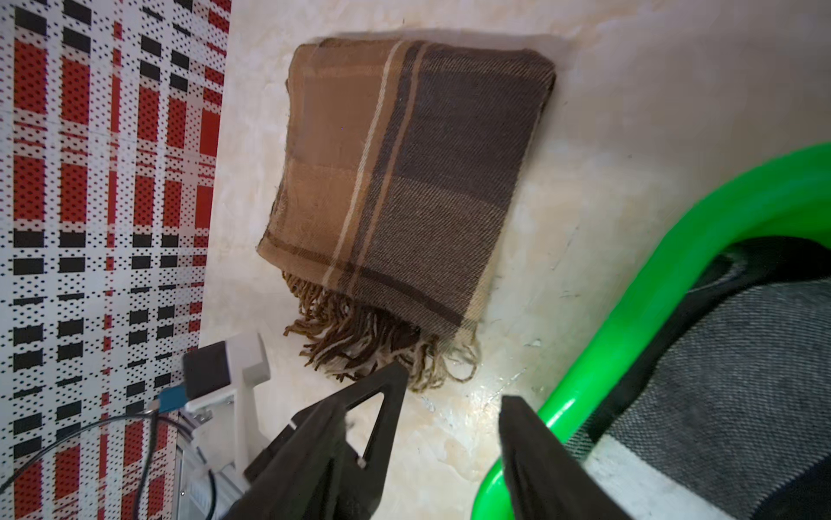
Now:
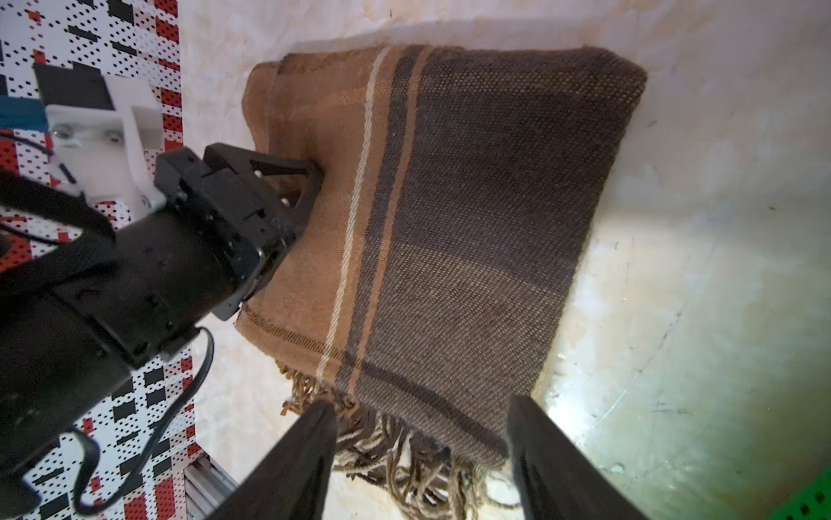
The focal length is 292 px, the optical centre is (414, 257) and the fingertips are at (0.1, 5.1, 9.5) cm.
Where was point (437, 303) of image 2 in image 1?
[420, 220]
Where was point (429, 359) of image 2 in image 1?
[411, 262]
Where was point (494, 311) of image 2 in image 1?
[459, 224]
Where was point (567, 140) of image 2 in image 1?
[509, 104]
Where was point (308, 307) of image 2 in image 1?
[321, 229]
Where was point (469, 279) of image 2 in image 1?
[444, 203]
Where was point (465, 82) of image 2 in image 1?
[449, 64]
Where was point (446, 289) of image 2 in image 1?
[428, 210]
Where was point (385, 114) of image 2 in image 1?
[396, 84]
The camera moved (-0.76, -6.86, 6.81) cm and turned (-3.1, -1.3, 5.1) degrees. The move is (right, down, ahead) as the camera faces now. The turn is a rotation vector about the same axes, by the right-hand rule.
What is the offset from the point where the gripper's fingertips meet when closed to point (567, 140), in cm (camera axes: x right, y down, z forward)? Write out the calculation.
In image 1: (509, 104)
Lens distortion: small, but non-square pixels can throw off triangulation
Depth ~ 14.0 cm
Right of the camera ~ 7.3 cm
Down from the camera ~ -5.3 cm
Offset = (right, down, depth) - fingertips = (7.3, -5.3, 14.0) - (0.1, 5.1, 9.5) = (7.2, -10.4, 4.5) cm
Between the fingers? no
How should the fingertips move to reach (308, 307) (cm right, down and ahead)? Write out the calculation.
In image 1: (321, 229)
Lens distortion: small, but non-square pixels can throw off triangulation
Depth ~ 23.8 cm
Right of the camera ~ -8.7 cm
Down from the camera ~ 3.8 cm
Offset = (right, down, depth) - fingertips = (-8.7, 3.8, 23.8) - (0.1, 5.1, 9.5) = (-8.8, -1.3, 14.3) cm
Between the fingers? no
